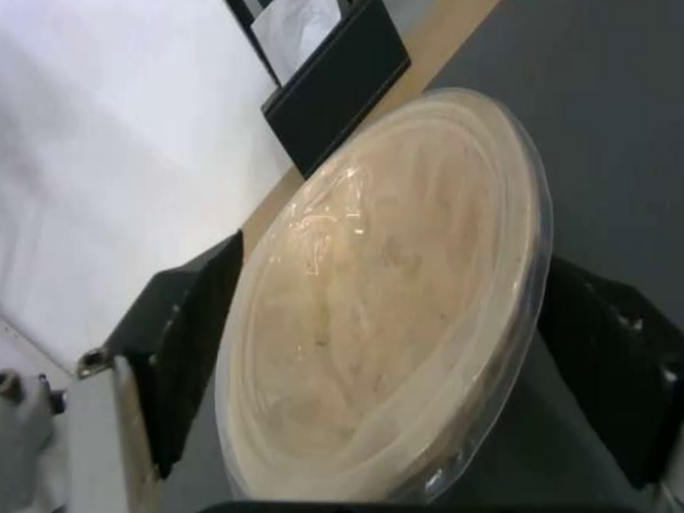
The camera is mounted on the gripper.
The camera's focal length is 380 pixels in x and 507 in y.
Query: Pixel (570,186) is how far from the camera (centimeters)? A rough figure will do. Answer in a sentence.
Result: In this image, the depth of pixel (570,186) is roughly 20 cm.
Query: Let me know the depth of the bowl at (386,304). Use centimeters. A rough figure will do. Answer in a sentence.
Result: As far as I can tell, the bowl at (386,304) is 20 cm from the camera.
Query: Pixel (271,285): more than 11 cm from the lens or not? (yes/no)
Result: Yes.
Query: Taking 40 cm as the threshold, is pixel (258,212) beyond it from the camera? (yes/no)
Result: Yes.
